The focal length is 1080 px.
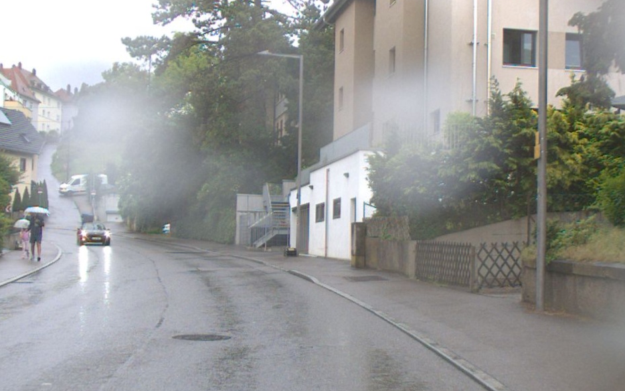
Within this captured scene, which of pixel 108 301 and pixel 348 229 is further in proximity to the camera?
pixel 348 229

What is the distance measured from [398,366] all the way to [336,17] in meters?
45.9

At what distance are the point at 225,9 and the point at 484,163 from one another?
135 feet

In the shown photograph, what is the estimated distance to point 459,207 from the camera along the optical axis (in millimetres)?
26735

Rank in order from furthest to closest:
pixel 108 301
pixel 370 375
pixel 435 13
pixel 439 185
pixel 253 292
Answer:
pixel 435 13 → pixel 439 185 → pixel 253 292 → pixel 108 301 → pixel 370 375

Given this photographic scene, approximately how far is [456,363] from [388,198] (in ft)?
60.7

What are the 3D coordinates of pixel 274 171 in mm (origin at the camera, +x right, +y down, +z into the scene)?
(-2294, -1407, 65268)

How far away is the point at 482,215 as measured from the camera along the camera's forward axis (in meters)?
27.6

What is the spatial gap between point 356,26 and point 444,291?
3100 cm

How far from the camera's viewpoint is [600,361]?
11.3 m

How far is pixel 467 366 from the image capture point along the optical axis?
37.6ft

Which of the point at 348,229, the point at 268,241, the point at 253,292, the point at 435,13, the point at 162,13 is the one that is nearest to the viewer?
the point at 253,292

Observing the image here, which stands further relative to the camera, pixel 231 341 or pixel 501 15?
pixel 501 15

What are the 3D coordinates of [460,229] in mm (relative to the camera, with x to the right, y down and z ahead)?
(3782, 843, 27510)

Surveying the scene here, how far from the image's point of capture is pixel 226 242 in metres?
64.4

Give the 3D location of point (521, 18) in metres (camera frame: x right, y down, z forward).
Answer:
(7.87, -6.34, 40.57)

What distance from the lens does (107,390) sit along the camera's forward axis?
10040mm

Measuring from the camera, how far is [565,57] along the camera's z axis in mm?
40826

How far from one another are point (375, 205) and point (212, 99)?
29.3 metres

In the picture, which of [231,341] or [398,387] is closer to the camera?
[398,387]

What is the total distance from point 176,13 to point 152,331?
54.2 m

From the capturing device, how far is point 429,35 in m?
43.0

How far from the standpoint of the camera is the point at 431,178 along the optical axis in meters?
27.7
